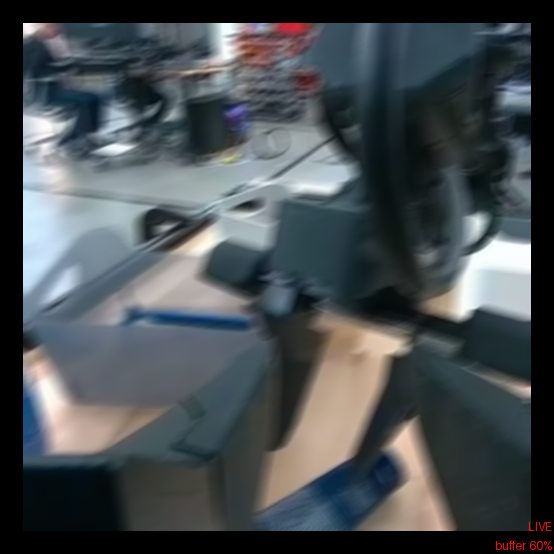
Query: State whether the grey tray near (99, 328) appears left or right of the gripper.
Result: left
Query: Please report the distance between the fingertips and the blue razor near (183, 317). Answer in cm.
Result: 25.0
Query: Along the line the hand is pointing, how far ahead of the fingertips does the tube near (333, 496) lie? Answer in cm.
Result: 10.1
